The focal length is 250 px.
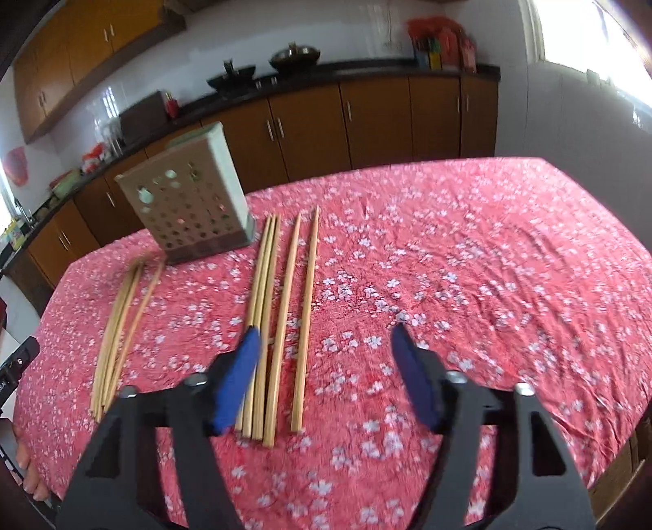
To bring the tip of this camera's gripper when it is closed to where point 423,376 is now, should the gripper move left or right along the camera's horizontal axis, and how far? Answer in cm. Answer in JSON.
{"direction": "right", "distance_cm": 3.3}

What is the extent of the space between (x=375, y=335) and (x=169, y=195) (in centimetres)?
24.8

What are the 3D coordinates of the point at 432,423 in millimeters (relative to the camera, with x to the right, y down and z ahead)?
(33, 49, 61)

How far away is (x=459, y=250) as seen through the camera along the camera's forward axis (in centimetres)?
23.4

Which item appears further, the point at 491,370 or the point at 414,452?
the point at 491,370

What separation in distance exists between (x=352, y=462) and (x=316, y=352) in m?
0.09

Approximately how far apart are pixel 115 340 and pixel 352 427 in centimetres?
27.1

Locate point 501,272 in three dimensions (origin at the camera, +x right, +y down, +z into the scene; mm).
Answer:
(170, 8, 202)

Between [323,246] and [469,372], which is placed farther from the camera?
[323,246]

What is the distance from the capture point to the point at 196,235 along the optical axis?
272 millimetres

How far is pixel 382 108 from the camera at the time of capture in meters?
1.19

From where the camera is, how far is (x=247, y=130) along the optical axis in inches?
45.06

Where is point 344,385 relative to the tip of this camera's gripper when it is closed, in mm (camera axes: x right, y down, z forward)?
(12, 47, 31)

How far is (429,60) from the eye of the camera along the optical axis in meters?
1.24

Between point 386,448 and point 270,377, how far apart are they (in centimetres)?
9.5

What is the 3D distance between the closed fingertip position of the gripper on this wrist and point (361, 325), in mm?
71

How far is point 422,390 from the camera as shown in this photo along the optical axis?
76mm

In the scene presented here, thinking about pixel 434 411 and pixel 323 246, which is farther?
pixel 323 246

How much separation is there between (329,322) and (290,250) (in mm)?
101

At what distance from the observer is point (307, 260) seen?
25.9 centimetres

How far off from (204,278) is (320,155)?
124.4 cm

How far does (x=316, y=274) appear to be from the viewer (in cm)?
24.1

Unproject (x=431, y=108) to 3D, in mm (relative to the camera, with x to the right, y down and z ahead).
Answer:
(635, -942, 1203)

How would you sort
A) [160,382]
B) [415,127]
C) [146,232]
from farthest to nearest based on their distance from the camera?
[415,127]
[146,232]
[160,382]

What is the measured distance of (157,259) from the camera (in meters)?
0.32

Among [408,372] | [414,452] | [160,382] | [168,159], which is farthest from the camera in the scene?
[168,159]

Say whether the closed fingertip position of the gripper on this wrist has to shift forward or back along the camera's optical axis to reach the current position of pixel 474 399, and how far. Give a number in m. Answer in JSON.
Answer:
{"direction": "back", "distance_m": 0.068}
